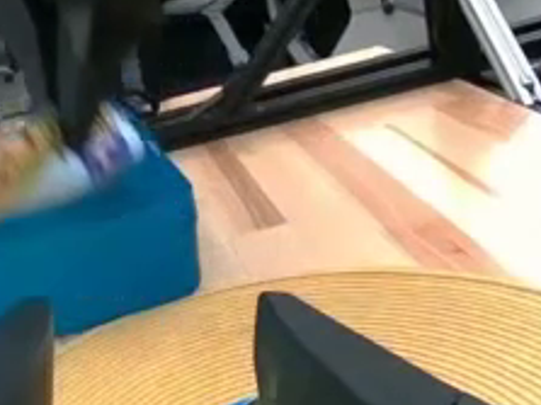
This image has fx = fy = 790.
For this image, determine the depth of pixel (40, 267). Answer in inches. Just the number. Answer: 17.3
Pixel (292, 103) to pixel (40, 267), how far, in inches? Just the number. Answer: 15.2
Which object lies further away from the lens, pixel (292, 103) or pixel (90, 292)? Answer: pixel (292, 103)
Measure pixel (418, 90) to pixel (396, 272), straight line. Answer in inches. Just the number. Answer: 13.5
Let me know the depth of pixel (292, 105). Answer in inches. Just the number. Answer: 30.3
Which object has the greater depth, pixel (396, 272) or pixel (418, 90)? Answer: pixel (418, 90)
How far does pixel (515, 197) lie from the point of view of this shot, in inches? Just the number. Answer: 21.6
